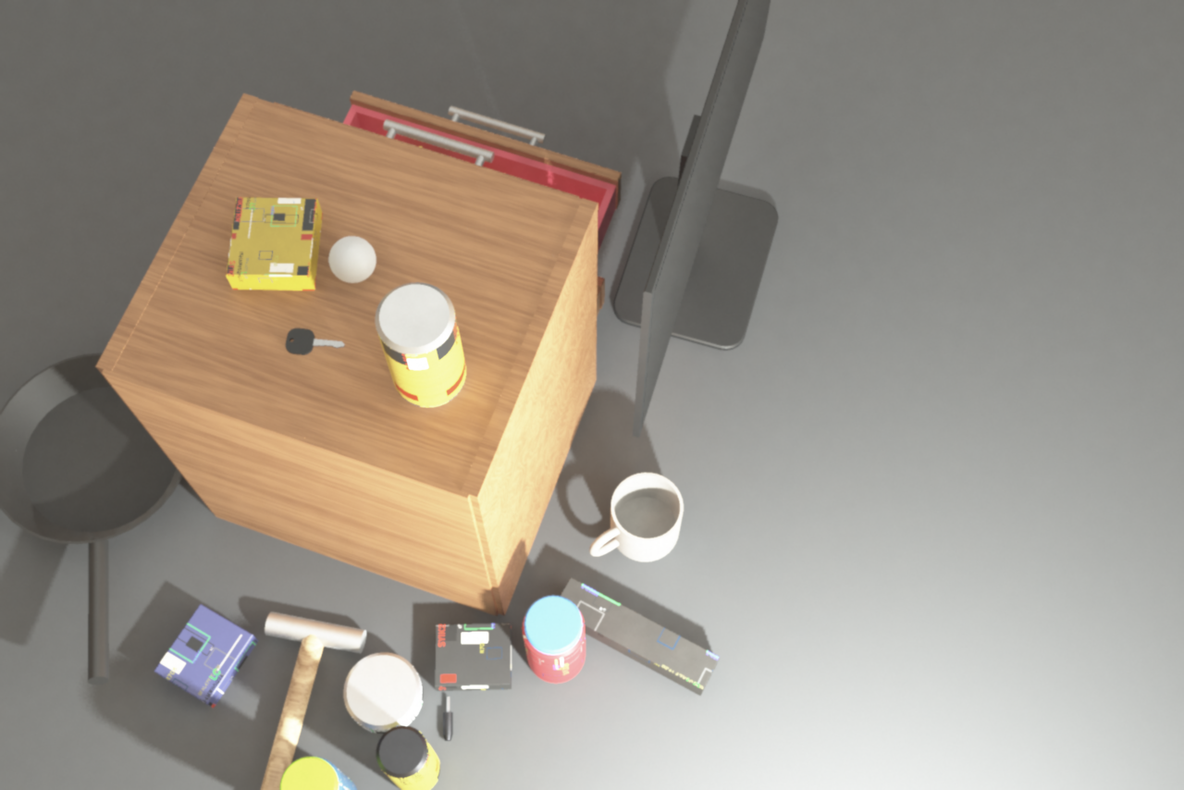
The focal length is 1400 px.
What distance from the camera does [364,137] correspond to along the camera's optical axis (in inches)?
53.76

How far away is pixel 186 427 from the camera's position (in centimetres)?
133.8

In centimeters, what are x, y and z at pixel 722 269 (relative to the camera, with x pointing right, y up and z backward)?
(16.6, 15.9, -177.5)

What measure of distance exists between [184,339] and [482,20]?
2.740ft

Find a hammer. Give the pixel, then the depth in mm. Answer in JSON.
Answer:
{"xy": [302, 680], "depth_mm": 1557}

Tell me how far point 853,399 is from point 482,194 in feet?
1.97

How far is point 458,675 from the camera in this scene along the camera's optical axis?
61.26 inches

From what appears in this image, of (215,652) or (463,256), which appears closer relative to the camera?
(463,256)

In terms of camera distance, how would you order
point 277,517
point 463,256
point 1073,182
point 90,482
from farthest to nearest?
point 1073,182 > point 90,482 > point 277,517 > point 463,256

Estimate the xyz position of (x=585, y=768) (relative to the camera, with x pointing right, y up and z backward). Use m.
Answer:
(-0.008, -0.411, -1.545)

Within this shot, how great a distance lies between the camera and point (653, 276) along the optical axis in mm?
1268

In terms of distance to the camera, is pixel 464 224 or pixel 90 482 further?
pixel 90 482

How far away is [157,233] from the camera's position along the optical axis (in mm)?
1806

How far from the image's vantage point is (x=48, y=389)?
169.4 centimetres

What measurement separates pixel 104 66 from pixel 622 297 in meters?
0.79

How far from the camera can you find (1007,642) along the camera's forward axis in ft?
5.25

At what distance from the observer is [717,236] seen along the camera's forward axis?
179.4cm

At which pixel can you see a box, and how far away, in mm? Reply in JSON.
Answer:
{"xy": [642, 638], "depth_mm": 1560}

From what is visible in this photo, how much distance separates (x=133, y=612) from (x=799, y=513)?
0.78 metres
